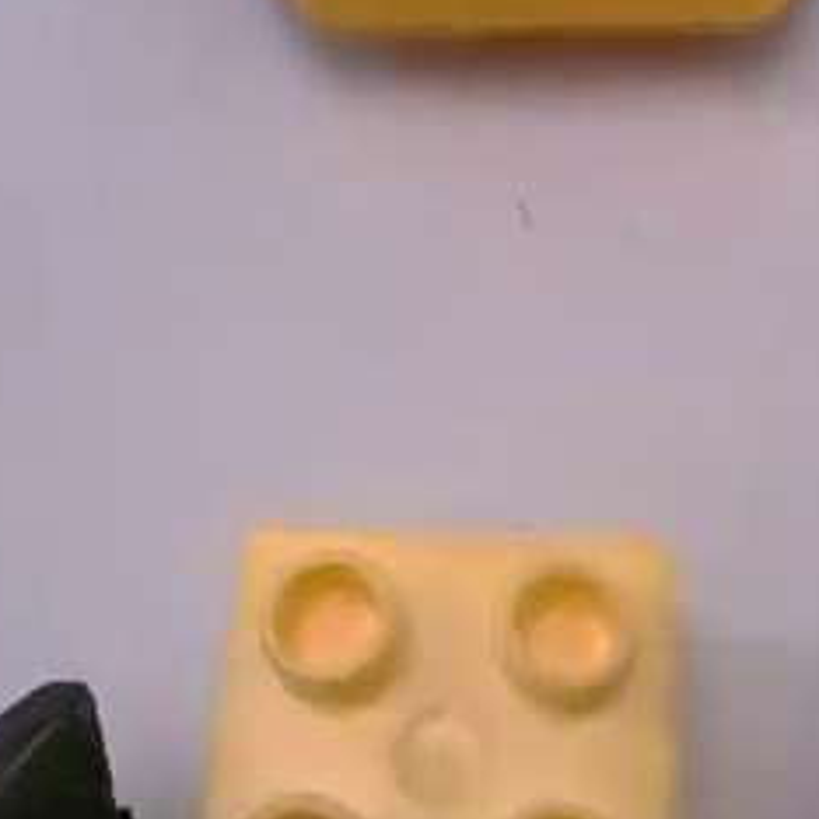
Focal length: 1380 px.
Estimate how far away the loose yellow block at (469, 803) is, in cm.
8.7
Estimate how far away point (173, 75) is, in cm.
14.7
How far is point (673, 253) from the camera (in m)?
0.136
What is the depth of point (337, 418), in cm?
12.6
